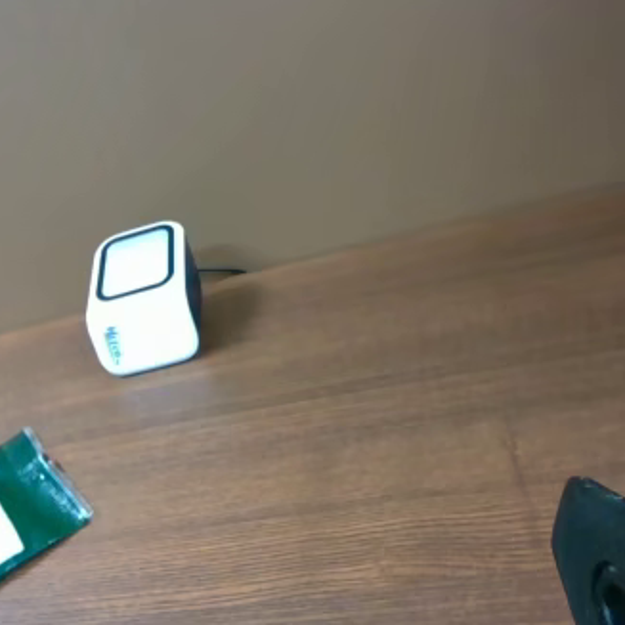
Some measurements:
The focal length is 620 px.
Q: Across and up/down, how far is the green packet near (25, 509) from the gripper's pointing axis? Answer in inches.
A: Left by 5.9 in; down by 9.1 in.
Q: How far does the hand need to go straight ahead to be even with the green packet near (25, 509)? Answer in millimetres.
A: About 229 mm.
